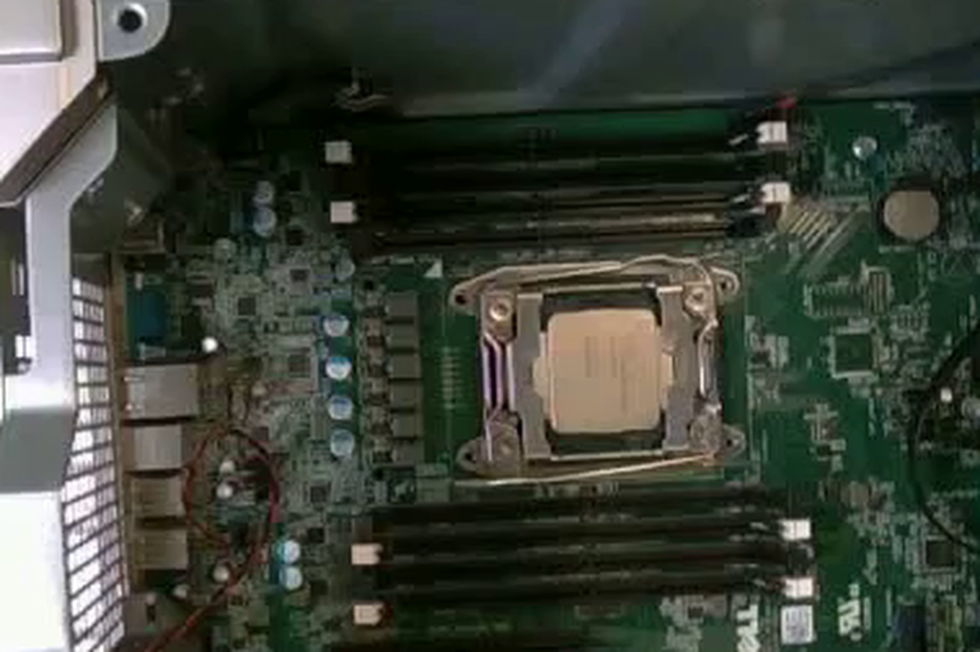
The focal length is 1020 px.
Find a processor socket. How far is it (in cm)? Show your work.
Location: (601, 353)
Endpoints: (481, 371), (714, 364)
Size in pixels = √((714 − 481)² + (371 − 364)²) = 233 px
Physical size ≈ 8.1 cm
Distance = focal length × physical size / size in pixels = 1020 × 8.1 / 233 = 35.5 cm
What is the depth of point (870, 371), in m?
0.36
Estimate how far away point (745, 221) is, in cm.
35.1
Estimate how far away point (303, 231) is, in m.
0.36
